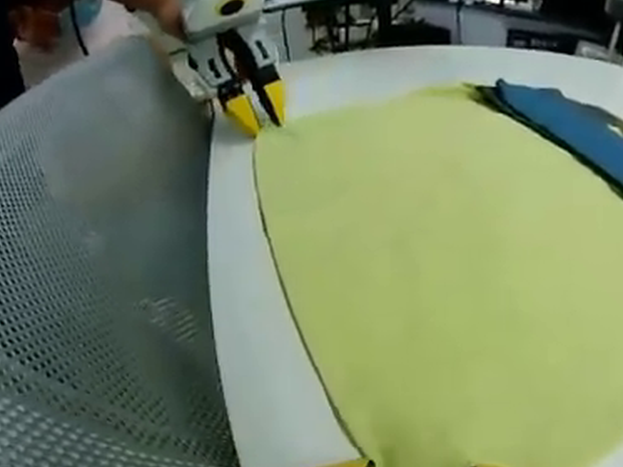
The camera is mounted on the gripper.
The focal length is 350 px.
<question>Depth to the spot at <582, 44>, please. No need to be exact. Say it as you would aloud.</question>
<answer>One thousand five hundred sixty-nine millimetres</answer>
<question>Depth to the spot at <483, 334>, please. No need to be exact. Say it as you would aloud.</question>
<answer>One hundred thirty-seven millimetres</answer>
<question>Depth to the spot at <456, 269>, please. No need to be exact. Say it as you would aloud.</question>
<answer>One hundred sixty-eight millimetres</answer>
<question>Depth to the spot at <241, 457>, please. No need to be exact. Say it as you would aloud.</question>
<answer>One hundred nineteen millimetres</answer>
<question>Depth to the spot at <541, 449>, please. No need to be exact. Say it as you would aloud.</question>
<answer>Ninety-two millimetres</answer>
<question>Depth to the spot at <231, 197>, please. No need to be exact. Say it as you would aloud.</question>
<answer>Two hundred sixty-two millimetres</answer>
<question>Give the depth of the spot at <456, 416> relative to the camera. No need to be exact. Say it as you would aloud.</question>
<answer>One hundred twelve millimetres</answer>
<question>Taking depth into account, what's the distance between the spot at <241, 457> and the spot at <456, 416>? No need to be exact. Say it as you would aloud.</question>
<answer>Eighty-eight millimetres</answer>
